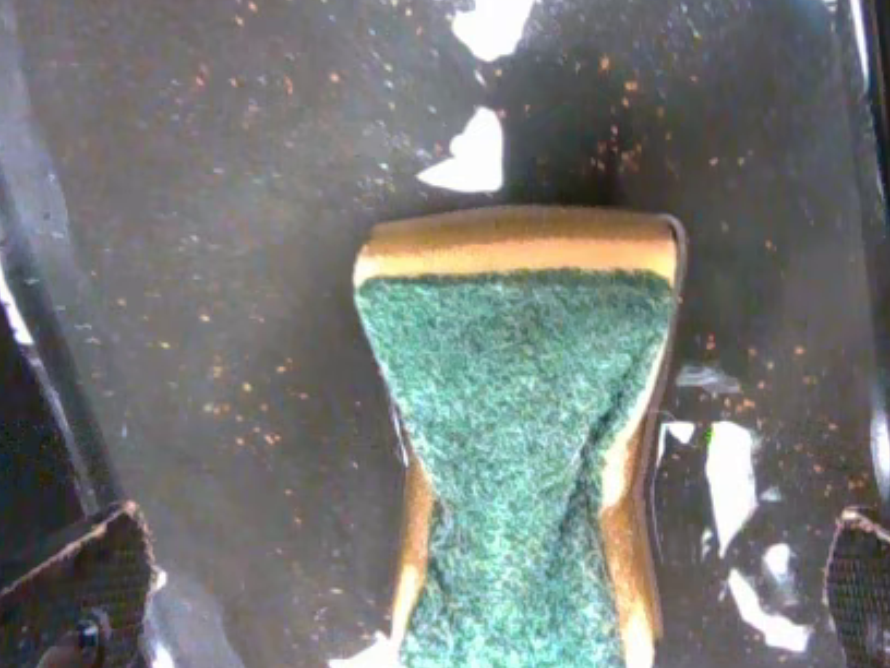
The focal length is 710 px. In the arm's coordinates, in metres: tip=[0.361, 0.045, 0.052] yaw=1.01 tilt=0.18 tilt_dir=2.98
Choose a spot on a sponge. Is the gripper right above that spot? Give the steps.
Sponge: pixel (515, 295)
Where the gripper would land: (495, 464)
Error right in the image ≈ 0.002 m
Error up in the image ≈ 0.029 m
Image right, in the arm's axes = (cos(yaw), sin(yaw)) = (cos(1.01), sin(1.01)) = (0.532, 0.847)
Image up, in the arm's axes = (-sin(yaw), cos(yaw)) = (-0.847, 0.532)
Move = error right · image right + error up · image up = 0.002 · (0.532, 0.847) + 0.029 · (-0.847, 0.532) = (-0.023, 0.017) m
Goal = tip + move = (0.361, 0.045) + (-0.023, 0.017) = (0.338, 0.062) m
Length of the move = √((-0.023)² + 0.017²) = 0.029 m
Lined up (within 0.02 m)? 0.029 ≥ 0.02, so no
